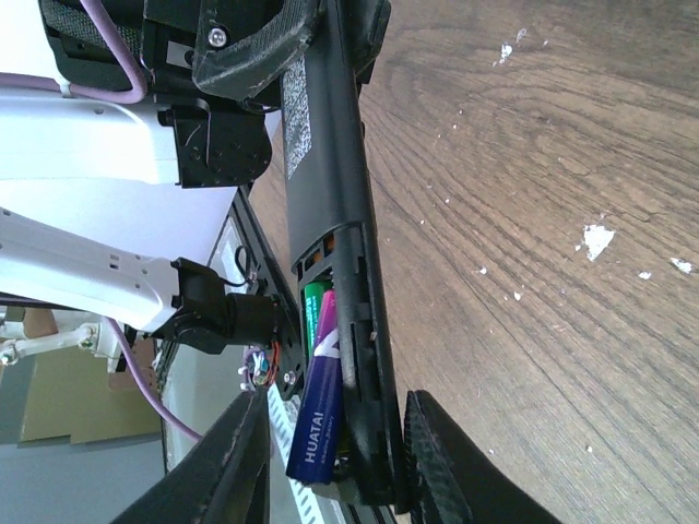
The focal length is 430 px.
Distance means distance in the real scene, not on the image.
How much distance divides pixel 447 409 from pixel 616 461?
0.371 ft

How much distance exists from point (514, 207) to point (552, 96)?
0.076 m

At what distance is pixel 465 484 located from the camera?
0.188 ft

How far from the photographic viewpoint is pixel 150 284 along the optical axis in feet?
1.370

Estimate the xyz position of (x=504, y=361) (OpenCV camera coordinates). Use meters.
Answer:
(0.102, 0.065, 0.278)

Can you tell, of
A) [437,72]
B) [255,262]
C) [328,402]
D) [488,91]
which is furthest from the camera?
[255,262]

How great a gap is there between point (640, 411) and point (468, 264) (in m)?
0.138

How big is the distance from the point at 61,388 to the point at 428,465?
4122 millimetres

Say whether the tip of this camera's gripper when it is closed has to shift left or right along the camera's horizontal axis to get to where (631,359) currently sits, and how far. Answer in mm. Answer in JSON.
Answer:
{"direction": "right", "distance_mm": 145}

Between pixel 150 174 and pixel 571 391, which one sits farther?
pixel 150 174

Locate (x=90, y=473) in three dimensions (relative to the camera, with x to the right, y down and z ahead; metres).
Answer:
(-1.925, 1.582, 3.154)

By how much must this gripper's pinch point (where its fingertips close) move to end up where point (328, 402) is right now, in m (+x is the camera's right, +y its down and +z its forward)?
(-0.006, -0.003, -0.001)

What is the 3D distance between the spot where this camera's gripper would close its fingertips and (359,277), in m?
0.031

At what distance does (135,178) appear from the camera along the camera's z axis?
293 mm

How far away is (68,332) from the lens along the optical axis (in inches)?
52.21

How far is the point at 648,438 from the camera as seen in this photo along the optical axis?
0.207m

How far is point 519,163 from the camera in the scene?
0.290m

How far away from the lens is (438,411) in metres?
0.080

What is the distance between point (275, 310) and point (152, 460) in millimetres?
3573

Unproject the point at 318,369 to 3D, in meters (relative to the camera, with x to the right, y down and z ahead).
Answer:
(-0.007, 0.025, 0.098)

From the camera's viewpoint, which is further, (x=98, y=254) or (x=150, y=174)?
(x=98, y=254)

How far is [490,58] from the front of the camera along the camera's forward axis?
0.324 m

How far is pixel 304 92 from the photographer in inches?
4.90

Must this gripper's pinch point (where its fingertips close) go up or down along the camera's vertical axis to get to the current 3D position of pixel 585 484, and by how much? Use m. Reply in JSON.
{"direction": "down", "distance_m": 0.085}

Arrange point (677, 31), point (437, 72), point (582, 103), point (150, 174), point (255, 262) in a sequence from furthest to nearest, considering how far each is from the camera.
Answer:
point (255, 262)
point (437, 72)
point (150, 174)
point (582, 103)
point (677, 31)

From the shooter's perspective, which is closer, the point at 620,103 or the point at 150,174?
the point at 620,103

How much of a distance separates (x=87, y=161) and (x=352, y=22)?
0.736 ft
